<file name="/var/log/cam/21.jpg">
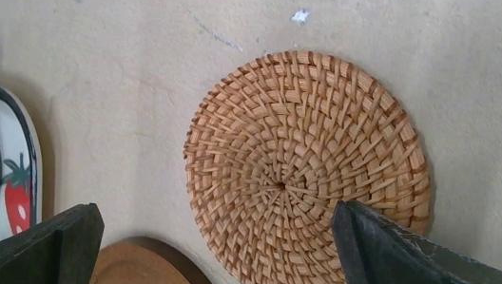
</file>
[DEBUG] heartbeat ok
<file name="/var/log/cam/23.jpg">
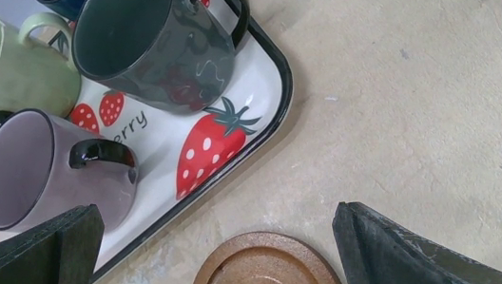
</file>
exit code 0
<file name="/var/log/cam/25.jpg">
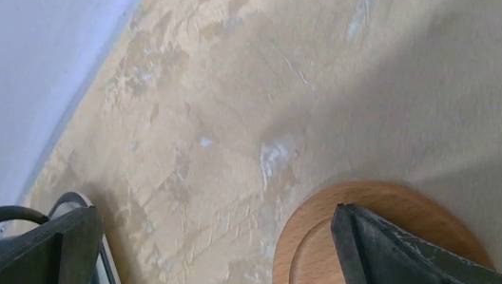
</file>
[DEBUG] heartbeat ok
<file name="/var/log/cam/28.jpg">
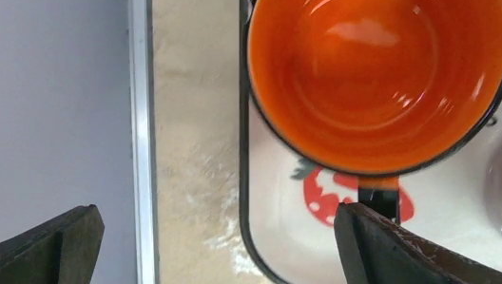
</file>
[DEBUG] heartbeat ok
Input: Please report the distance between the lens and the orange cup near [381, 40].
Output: Close to 20.5 cm.
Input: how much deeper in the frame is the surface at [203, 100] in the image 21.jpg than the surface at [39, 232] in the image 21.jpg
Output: About 7.8 cm.
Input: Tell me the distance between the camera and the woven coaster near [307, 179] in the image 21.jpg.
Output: It's roughly 16.3 cm from the lens.
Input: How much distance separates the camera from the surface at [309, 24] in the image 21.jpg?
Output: 15.9 cm.
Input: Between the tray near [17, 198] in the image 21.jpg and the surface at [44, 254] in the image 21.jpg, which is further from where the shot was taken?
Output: The tray near [17, 198] in the image 21.jpg is the farther one.
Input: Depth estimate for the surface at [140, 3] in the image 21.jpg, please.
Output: Close to 20.1 cm.
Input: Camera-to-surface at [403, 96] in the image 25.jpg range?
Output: The surface at [403, 96] in the image 25.jpg sits about 14.5 cm away.
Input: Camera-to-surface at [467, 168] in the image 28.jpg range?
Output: 21.4 cm, roughly.
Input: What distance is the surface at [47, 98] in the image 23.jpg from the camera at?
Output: Around 37.6 cm.
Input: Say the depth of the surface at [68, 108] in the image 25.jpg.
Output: Roughly 33.4 cm from the viewpoint.
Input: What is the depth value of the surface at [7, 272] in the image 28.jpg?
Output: Approximately 8.7 cm.
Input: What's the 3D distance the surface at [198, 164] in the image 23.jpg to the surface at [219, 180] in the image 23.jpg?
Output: They're about 3.2 cm apart.
